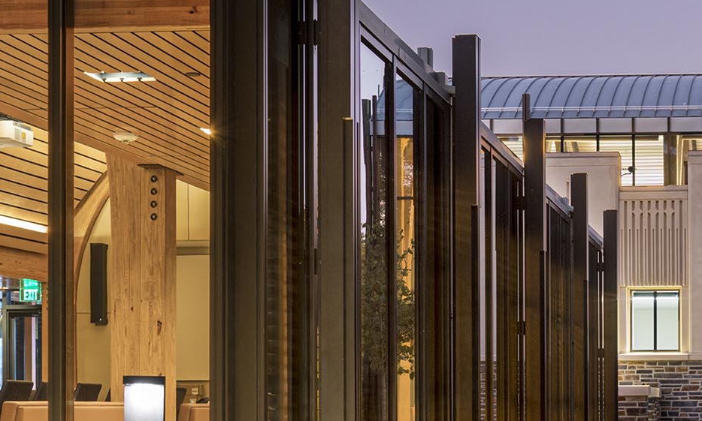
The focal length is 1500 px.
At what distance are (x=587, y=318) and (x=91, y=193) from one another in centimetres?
1362

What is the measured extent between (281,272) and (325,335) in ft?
1.50

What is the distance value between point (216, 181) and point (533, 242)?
761 centimetres

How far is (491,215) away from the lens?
12064 millimetres

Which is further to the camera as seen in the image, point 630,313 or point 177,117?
point 630,313

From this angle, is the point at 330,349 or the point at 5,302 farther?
the point at 5,302

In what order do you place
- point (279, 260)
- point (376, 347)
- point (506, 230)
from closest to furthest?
point (279, 260) < point (376, 347) < point (506, 230)

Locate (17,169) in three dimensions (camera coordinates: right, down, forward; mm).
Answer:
(-1825, -222, 8194)

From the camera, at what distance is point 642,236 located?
127ft

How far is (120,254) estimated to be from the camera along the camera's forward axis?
913 centimetres

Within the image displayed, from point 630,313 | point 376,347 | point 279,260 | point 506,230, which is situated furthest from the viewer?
point 630,313

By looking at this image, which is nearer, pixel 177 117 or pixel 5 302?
pixel 177 117

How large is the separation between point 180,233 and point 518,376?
20.5 ft

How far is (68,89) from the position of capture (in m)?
7.55

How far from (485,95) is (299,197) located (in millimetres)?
40175

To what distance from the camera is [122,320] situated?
27.1 feet

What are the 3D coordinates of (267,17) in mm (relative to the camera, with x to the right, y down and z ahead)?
(-405, -942, 7288)

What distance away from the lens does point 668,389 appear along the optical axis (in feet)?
121

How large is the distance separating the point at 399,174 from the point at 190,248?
2258 mm

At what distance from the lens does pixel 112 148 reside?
7.97 meters

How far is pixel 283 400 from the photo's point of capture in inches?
291

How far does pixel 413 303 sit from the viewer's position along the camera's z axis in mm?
9509

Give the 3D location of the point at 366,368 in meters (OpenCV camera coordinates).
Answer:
(0.09, 0.91, 8.66)
